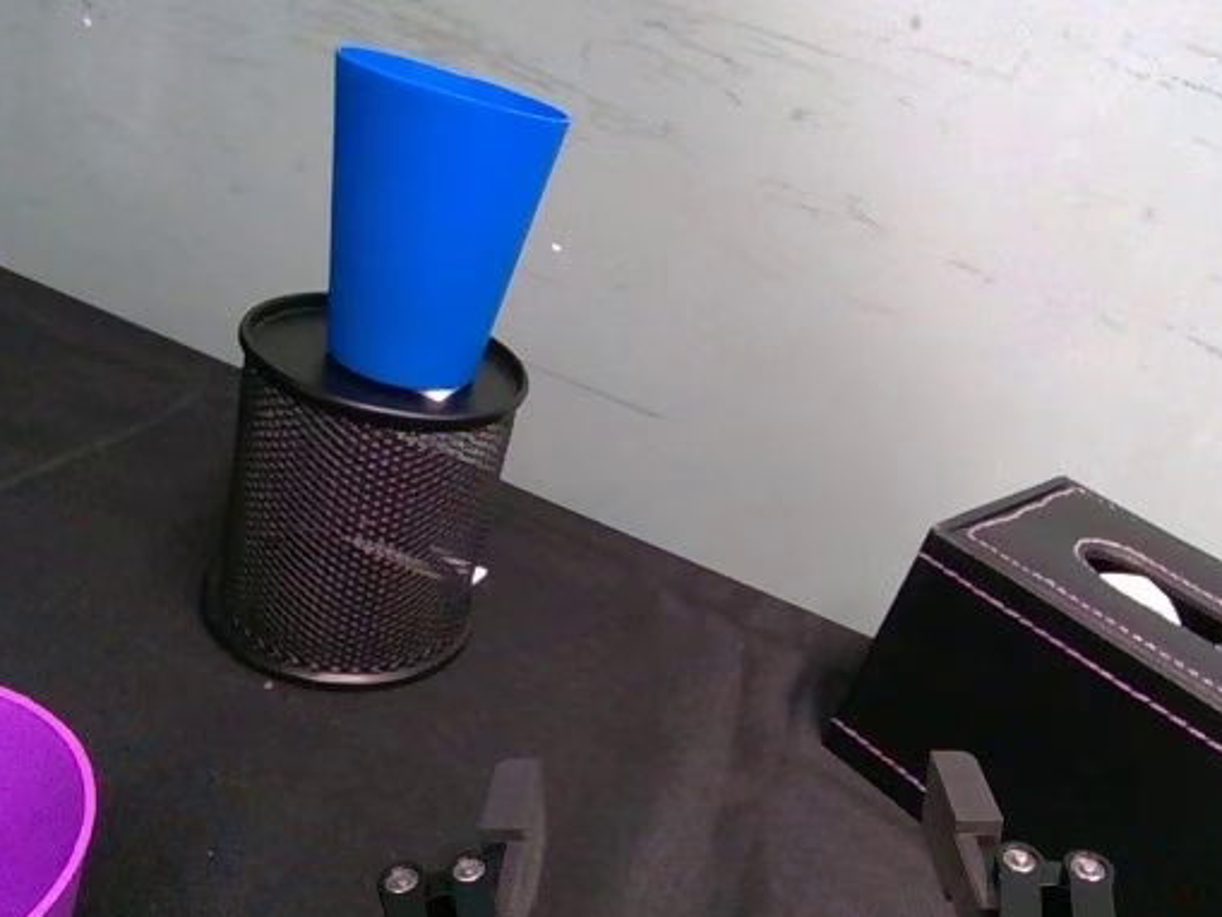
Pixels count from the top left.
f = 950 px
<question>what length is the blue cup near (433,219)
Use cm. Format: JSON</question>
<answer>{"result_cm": 9.3}</answer>
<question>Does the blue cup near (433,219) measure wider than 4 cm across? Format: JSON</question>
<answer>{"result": true}</answer>
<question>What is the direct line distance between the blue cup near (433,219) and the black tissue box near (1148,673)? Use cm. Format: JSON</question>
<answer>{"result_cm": 23.0}</answer>
